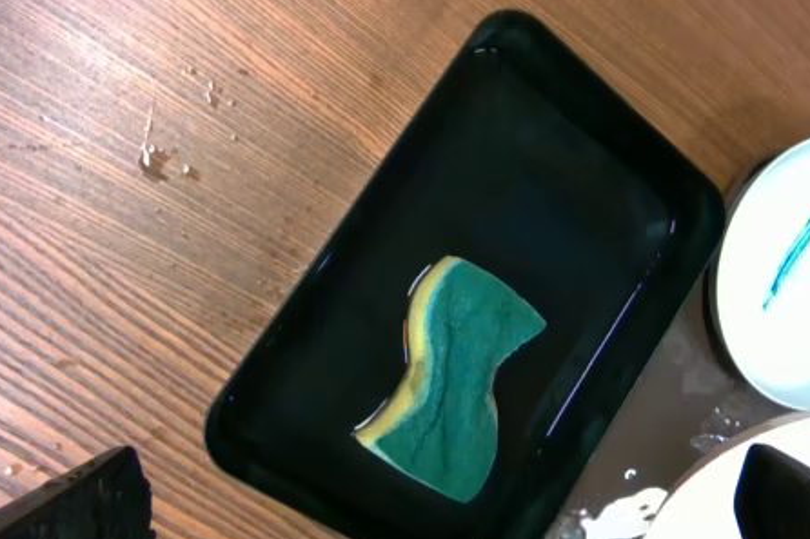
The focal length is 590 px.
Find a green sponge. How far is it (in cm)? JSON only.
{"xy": [433, 434], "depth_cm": 32.8}
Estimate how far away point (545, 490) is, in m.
0.351
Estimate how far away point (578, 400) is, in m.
0.361
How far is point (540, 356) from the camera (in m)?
0.355
